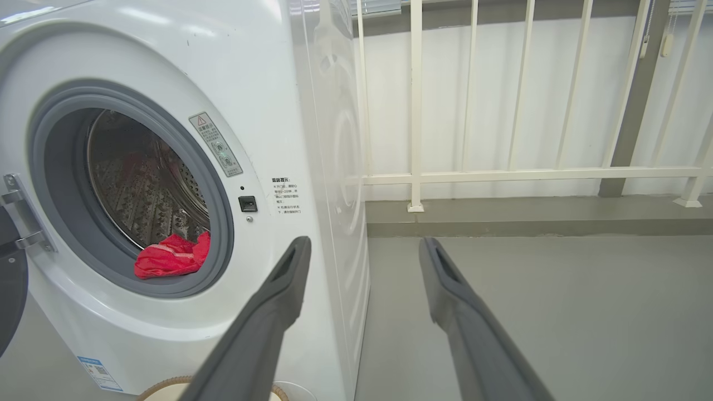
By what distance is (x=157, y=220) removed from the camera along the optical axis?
0.668m

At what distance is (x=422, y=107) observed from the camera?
1.071 m

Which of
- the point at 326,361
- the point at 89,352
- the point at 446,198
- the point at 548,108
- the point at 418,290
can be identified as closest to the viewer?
the point at 326,361

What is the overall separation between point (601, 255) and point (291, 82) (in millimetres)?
1116

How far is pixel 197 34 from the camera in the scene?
0.274 meters

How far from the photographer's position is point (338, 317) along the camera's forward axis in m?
0.432

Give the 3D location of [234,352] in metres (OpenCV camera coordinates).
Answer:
(-0.026, 0.033, 0.058)

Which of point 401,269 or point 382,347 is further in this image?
point 401,269

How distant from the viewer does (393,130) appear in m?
1.101

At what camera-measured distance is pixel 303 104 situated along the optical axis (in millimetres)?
296

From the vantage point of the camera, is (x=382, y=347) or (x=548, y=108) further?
(x=548, y=108)

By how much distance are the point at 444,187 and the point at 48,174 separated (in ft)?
3.918

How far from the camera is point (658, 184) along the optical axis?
101.9 cm

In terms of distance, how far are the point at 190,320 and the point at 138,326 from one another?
10.4 cm

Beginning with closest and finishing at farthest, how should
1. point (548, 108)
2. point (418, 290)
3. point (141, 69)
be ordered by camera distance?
point (141, 69)
point (418, 290)
point (548, 108)

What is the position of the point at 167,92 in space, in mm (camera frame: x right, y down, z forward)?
(-221, -125, 316)

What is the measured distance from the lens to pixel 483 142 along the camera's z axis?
1083 mm

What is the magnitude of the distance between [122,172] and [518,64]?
124.0 centimetres

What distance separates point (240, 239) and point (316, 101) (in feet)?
0.715

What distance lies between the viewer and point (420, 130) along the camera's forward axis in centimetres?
104.2

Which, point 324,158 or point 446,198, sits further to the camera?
point 446,198

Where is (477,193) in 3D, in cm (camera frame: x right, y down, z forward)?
(54.5, -2.3, 120.4)

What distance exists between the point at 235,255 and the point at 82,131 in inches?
12.58
